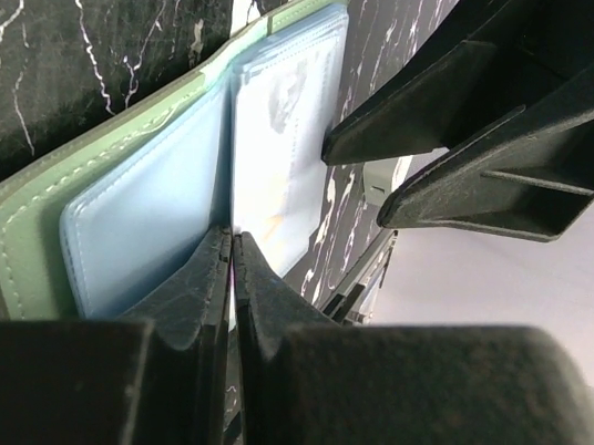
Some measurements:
If the items were listed from top to bottom as they appear in the image, would the light-blue leaf at x=143, y=214 come before the pale card at x=287, y=135? No.
If the two objects switched spots, which would shift right in the camera's view, the pale card at x=287, y=135 or the light-blue leaf at x=143, y=214? The light-blue leaf.
If someone denied that the light-blue leaf at x=143, y=214 is nearer the camera than the pale card at x=287, y=135, would they be wrong or right? Wrong.
Hauling the pale card at x=287, y=135 over to the light-blue leaf at x=143, y=214, which side of the pale card at x=287, y=135 is the leading side, left or right? Left.
